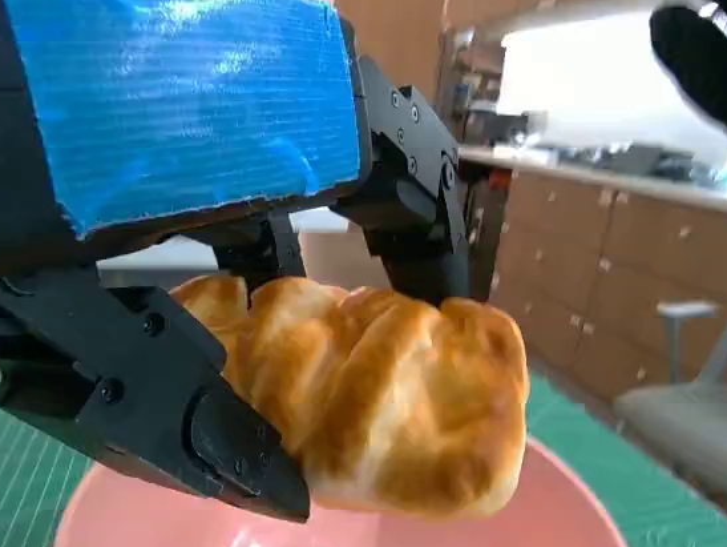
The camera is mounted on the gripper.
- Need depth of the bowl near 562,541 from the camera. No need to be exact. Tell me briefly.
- 0.2 m from the camera.
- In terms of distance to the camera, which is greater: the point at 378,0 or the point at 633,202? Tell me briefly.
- The point at 378,0, it's more distant.
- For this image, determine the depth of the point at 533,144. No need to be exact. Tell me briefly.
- The point at 533,144 sits about 3.0 m away.
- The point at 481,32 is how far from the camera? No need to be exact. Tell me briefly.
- I'd estimate 3.2 m.
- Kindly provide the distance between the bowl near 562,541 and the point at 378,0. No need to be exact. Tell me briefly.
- Around 3.7 m, point to point.
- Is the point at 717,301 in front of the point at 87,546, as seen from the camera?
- no
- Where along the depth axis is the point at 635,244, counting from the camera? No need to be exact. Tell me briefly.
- The depth is 1.9 m.
